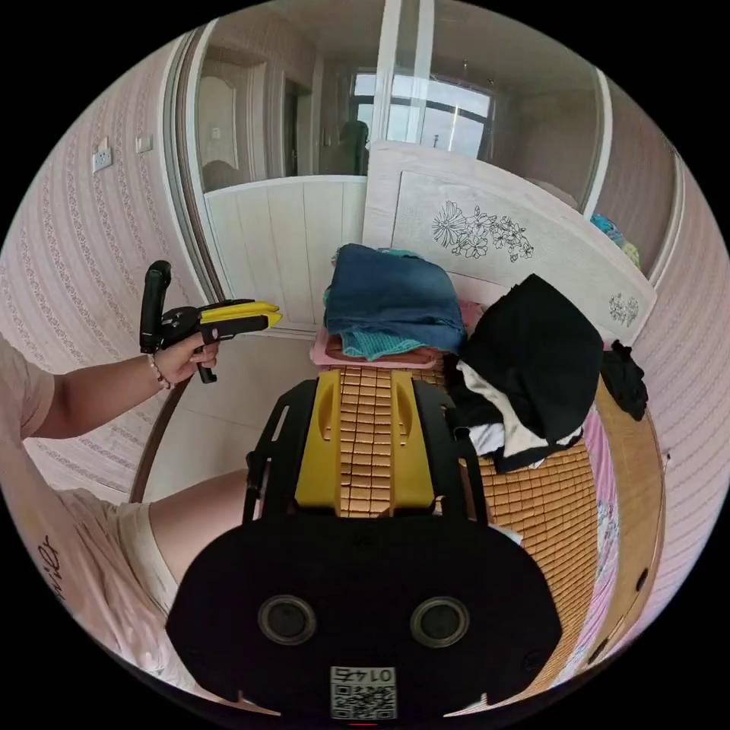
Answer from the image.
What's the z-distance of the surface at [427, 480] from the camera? 65 mm
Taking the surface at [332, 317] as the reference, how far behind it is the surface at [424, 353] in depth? 59 mm
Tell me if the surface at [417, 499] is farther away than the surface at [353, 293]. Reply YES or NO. NO
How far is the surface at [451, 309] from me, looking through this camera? 400 mm
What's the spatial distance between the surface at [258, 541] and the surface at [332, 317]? 368 mm
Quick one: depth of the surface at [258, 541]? 41 mm
